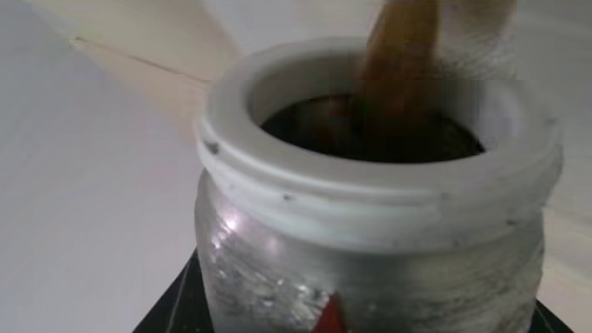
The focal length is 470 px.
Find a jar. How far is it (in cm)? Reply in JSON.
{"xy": [425, 252], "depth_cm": 5.3}
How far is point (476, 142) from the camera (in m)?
0.064
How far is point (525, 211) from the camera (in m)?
0.055
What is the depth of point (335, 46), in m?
0.066
